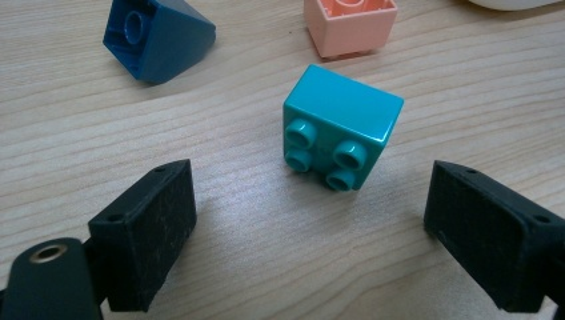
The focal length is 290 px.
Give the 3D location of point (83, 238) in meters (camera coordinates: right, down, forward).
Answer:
(-0.069, 0.027, 0.099)

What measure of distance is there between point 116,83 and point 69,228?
0.220 ft

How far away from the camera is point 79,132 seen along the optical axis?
119 millimetres

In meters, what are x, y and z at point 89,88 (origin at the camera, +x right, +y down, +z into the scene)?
(-0.088, -0.033, 0.131)

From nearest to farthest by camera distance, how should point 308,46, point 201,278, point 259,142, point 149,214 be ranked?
point 149,214
point 201,278
point 259,142
point 308,46

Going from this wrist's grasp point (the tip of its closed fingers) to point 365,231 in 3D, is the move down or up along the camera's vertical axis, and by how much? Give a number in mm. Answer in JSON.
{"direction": "down", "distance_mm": 17}

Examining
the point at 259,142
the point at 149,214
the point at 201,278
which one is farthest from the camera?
the point at 259,142

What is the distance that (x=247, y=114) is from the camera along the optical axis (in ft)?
0.406

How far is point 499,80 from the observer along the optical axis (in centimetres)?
13.3

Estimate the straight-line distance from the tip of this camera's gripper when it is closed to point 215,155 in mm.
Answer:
38

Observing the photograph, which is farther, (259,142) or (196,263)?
(259,142)

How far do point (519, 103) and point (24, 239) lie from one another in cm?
20.2

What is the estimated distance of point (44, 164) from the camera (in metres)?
0.112

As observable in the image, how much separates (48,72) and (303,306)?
152 millimetres

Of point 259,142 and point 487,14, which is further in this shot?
point 487,14

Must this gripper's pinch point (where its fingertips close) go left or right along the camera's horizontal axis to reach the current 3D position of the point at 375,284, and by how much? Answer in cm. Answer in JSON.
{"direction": "right", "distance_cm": 2.0}

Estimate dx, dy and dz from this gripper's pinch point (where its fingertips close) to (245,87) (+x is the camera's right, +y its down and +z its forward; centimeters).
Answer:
(-2.6, -4.1, 1.7)

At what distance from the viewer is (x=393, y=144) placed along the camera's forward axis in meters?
0.117

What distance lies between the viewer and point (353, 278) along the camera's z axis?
9.3cm

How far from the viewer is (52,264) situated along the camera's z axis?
52 millimetres

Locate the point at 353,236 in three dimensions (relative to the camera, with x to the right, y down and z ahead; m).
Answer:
(0.024, 0.026, 0.099)

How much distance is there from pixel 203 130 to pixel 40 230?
0.067 meters

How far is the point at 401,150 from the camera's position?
11.6 centimetres

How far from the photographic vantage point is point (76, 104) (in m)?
0.126

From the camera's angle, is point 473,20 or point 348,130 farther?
point 473,20

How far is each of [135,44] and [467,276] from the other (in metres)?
0.152

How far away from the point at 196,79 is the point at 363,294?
0.365 feet
